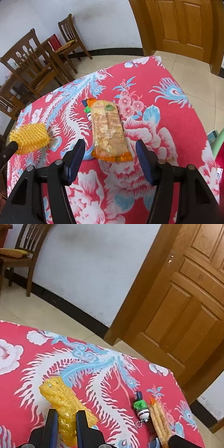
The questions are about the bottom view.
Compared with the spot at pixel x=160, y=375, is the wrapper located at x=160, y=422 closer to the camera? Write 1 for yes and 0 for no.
1

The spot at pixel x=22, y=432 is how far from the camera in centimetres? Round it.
14

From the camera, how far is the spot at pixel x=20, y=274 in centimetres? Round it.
170

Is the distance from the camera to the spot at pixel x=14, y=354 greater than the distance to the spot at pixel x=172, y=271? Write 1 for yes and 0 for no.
0

